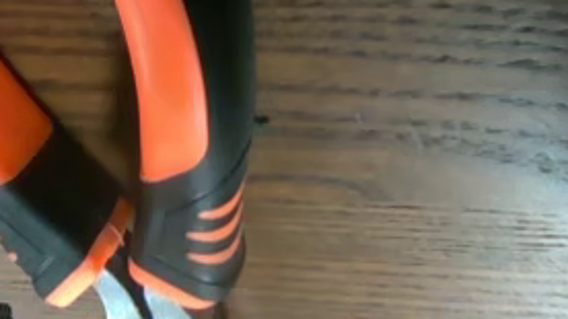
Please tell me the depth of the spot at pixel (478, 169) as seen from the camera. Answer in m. 0.103 metres
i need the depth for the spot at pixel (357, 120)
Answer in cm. 10.1 centimetres
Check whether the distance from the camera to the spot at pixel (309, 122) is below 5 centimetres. no
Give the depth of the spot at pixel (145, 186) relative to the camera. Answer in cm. 9.3 centimetres
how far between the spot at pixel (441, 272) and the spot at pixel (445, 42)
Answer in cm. 4.8 centimetres
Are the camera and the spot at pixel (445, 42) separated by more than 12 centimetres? no
